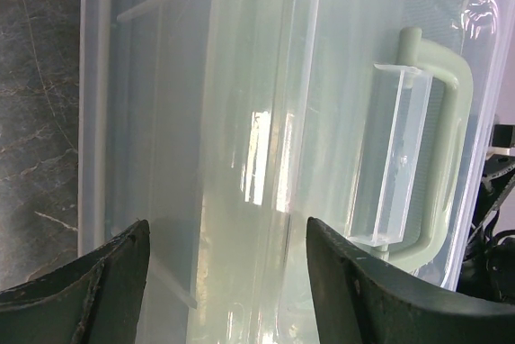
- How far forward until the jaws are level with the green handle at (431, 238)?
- 0.7 inches from the fingertips.
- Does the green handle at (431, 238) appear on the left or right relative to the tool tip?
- That's right.
